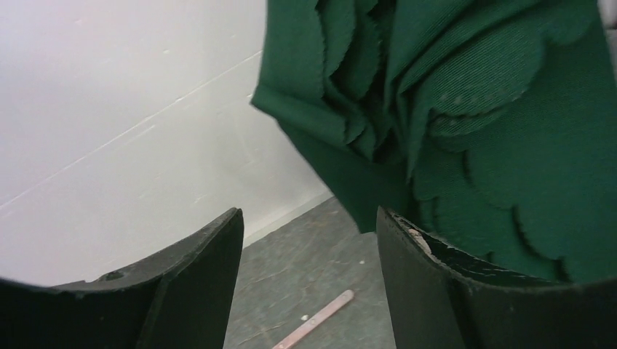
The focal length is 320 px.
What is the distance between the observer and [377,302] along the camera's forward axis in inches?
14.23

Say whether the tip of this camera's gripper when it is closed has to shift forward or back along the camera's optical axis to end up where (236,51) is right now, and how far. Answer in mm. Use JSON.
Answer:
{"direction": "forward", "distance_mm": 204}

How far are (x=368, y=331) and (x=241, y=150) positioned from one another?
27.4 centimetres

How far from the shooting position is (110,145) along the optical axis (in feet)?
1.198

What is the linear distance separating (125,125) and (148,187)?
0.304ft

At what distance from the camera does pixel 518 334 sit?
5.2cm

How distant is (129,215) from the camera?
1.403 ft

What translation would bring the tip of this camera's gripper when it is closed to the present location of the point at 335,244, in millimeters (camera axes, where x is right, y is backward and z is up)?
(32, -284, -77)

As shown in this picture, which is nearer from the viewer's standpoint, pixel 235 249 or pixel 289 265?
pixel 235 249

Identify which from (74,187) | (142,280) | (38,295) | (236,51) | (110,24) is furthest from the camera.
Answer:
(74,187)

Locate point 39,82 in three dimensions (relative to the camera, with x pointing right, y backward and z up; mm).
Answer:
(-271, -307, 92)

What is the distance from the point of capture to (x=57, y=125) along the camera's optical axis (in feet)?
1.096

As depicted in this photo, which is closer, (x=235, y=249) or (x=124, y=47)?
(x=235, y=249)

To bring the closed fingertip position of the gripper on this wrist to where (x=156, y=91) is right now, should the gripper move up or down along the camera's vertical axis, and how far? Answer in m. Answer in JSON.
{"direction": "up", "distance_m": 0.113}

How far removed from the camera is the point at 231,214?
5.33 inches

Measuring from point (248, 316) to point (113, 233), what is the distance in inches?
8.74

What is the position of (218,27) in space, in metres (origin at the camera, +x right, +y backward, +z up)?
(-0.101, -0.334, 0.158)

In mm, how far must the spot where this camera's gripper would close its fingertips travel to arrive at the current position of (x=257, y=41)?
274

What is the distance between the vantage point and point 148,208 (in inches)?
17.03

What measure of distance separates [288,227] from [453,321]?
42.5 centimetres

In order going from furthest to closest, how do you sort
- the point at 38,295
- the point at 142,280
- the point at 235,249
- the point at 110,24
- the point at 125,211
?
the point at 125,211 > the point at 110,24 > the point at 235,249 > the point at 142,280 > the point at 38,295

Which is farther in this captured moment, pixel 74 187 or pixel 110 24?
pixel 74 187

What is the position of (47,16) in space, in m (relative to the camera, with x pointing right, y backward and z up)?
(-0.240, -0.282, 0.144)

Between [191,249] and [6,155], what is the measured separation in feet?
1.252

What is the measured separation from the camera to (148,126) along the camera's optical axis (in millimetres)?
367

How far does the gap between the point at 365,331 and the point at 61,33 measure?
0.428m

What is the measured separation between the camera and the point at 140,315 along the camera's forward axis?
0.060 metres
